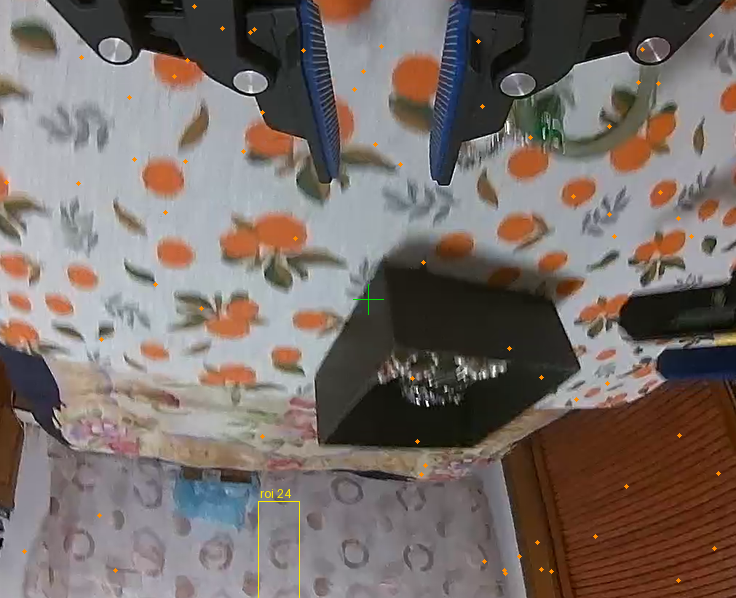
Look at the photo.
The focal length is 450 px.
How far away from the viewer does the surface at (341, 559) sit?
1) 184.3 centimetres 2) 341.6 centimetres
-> 1
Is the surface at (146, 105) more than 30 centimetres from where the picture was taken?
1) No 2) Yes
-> 1
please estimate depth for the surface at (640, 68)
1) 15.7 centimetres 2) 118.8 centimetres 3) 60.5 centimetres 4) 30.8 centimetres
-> 1
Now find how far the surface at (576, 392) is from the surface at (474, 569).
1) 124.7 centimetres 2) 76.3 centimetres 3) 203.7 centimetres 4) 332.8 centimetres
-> 3
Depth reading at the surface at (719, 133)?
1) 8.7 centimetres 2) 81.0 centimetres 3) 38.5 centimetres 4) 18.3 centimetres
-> 4
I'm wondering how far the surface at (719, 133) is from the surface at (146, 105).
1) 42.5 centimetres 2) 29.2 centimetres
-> 2
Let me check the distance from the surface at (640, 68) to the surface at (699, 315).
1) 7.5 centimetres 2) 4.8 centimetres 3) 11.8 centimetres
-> 3
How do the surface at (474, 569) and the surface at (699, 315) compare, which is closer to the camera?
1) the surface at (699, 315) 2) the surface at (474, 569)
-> 1
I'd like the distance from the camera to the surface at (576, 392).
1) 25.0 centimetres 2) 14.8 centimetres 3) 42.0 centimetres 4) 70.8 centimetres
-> 3
